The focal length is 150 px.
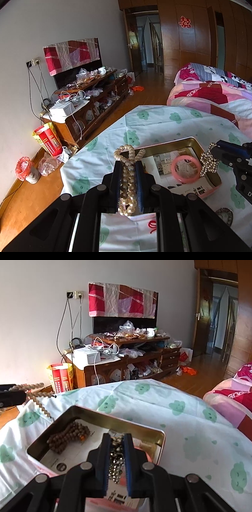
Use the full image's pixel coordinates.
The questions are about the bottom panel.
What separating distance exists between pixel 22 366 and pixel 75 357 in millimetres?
576

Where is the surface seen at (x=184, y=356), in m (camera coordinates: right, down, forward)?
(1.061, -0.546, 2.476)

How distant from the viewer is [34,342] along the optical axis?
117.2 cm

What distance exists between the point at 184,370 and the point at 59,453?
2.238 metres

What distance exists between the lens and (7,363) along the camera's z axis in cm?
106.1

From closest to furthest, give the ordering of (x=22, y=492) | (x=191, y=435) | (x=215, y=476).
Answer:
(x=22, y=492) → (x=215, y=476) → (x=191, y=435)

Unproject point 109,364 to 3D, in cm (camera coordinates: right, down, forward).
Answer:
(-14.2, -18.6, 124.6)

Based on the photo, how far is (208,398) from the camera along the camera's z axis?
0.651m

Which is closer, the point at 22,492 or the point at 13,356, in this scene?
the point at 22,492

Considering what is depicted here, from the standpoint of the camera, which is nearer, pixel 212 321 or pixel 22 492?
pixel 22 492

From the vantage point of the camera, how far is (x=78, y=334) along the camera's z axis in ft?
4.640

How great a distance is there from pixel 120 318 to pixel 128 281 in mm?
555

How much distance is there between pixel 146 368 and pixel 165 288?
1341mm

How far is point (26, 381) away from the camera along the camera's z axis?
126.6 cm

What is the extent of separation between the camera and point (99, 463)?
7.3 centimetres

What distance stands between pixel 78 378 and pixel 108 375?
27.1 centimetres

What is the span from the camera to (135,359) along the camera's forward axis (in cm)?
147.5

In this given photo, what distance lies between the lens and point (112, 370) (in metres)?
1.337

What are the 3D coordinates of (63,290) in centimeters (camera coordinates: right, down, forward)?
(-58.6, -96.2, 111.9)

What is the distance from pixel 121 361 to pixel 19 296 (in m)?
1.175

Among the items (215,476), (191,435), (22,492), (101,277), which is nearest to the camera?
(22,492)

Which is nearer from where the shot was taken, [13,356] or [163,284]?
[13,356]

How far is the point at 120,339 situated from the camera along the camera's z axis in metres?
1.342
